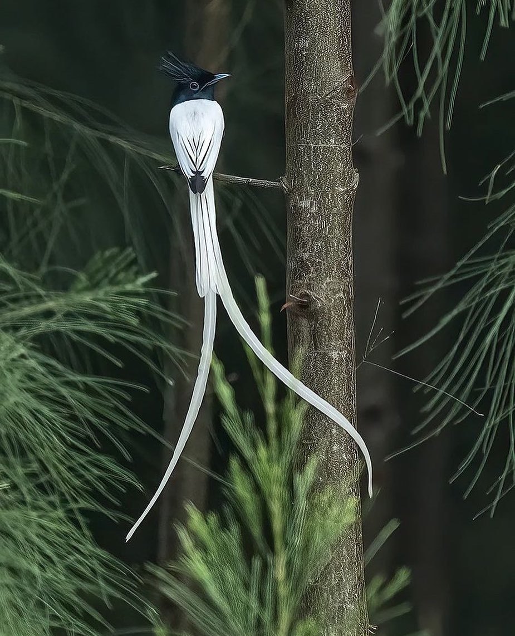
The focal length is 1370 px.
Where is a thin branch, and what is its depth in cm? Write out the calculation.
Location: (235, 179)
Endpoints: (159, 166), (285, 187)
Size in the image = sqrt((285 - 159)^2 + (187 - 166)^2) = 128 px
True size: about 10.4 cm
Distance from the camera = focal length * true size / size in the image = 1370 * 10.4 / 128 = 111.3 cm
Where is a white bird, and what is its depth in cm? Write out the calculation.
Location: (209, 261)
Endpoints: (175, 55), (369, 494)
Size in the image = sqrt((369 - 175)^2 + (494 - 55)^2) = 480 px
True size: about 38.8 cm
Distance from the camera = focal length * true size / size in the image = 1370 * 38.8 / 480 = 110.7 cm
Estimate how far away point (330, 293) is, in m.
1.12
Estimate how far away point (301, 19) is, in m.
1.11
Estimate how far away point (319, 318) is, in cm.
111.7
